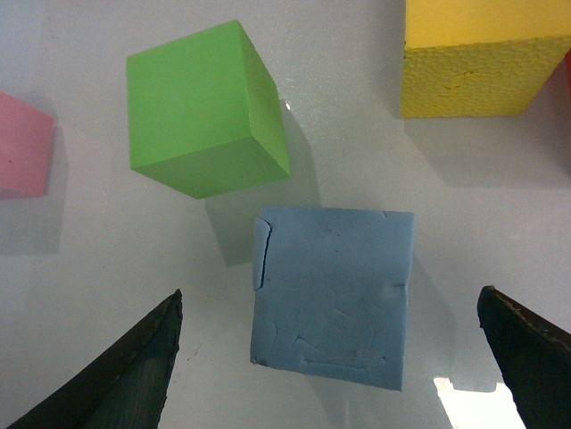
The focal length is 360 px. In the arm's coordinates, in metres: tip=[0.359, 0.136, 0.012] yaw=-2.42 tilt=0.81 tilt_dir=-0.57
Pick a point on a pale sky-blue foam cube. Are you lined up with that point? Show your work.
Pale sky-blue foam cube: at (332, 296)
Going straight down, the gripper lands at: (329, 300)
Offset right in the picture ≈ 0.001 m
Offset up in the picture ≈ 0.001 m
Picture right, in the arm's axes = (cos(yaw), sin(yaw)) = (cos(-2.42), sin(-2.42)) = (-0.751, -0.661)
Picture up, in the arm's axes = (-sin(yaw), cos(yaw)) = (0.661, -0.751)
Move = offset right × picture right + offset up × picture up = 0.001 × (-0.751, -0.661) + 0.001 × (0.661, -0.751) = (0.000, -0.001) m
Goal = tip + move = (0.359, 0.136) + (0.000, -0.001) = (0.359, 0.135) m
Distance to move = √(0.000² + (-0.001)²) = 0.001 m
Lined up (within 0.02 m)? 0.001 < 0.02, so yes
